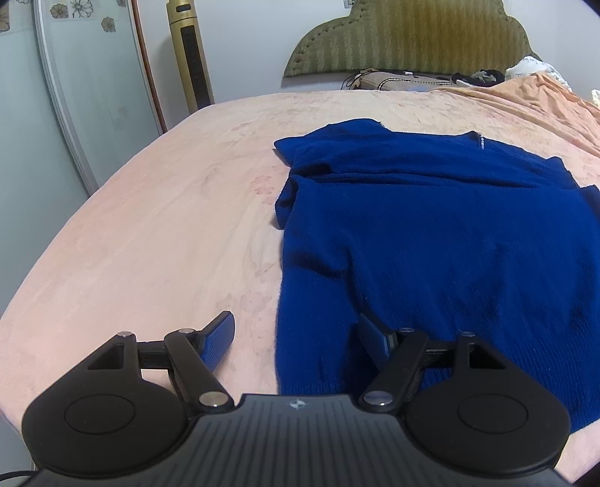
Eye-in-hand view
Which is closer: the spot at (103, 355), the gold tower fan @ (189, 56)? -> I'd say the spot at (103, 355).
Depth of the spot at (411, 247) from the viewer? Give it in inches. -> The spot at (411, 247) sits about 8.3 in away.
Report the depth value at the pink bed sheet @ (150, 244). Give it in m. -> Around 0.255 m.
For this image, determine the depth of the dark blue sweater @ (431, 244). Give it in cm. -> Depth: 21.2 cm.
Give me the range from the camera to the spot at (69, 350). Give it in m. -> 0.163 m or so.
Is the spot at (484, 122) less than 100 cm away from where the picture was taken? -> Yes
